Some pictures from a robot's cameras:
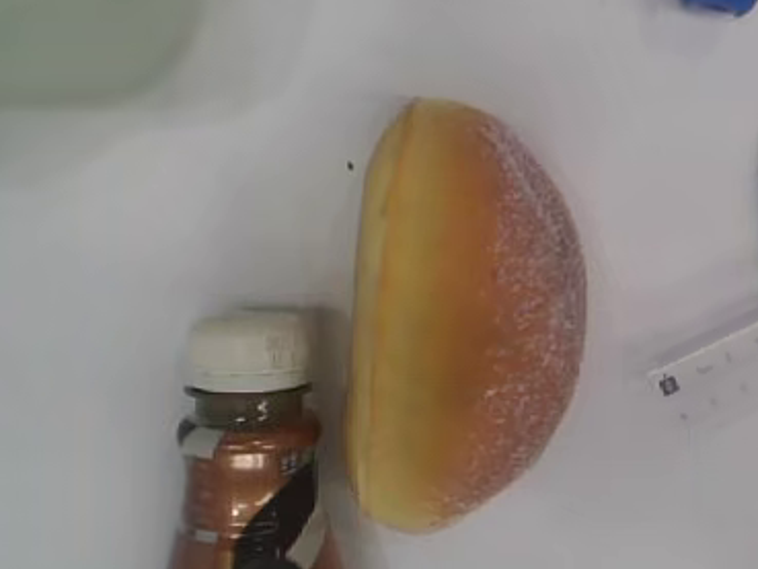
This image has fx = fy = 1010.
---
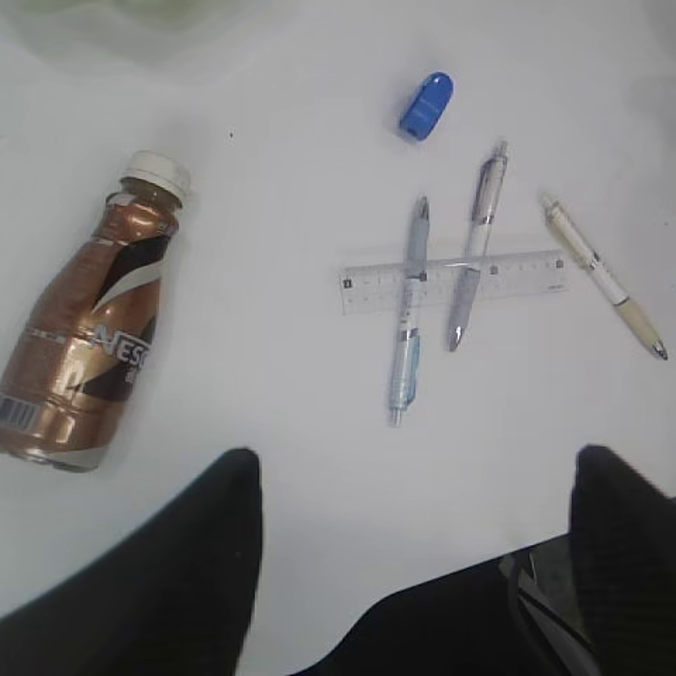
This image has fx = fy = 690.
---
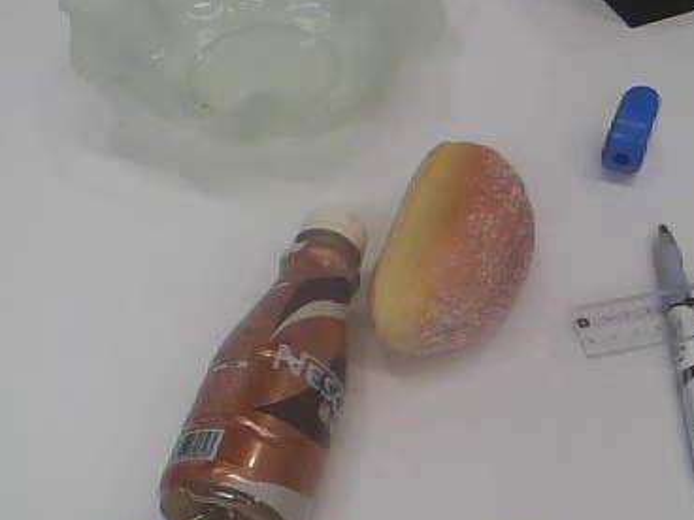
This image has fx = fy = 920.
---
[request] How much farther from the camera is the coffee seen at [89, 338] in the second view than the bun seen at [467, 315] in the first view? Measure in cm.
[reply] 8.5 cm
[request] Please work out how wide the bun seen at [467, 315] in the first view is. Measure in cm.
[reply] 5.9 cm
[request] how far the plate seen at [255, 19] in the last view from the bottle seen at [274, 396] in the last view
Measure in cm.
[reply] 33.5 cm
